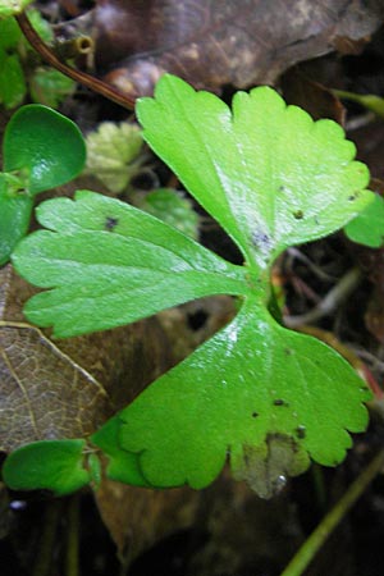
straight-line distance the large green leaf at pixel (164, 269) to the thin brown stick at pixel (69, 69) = 2.9 centimeters.
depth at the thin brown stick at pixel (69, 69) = 12.2 centimeters.
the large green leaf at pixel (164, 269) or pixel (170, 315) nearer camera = The large green leaf at pixel (164, 269).
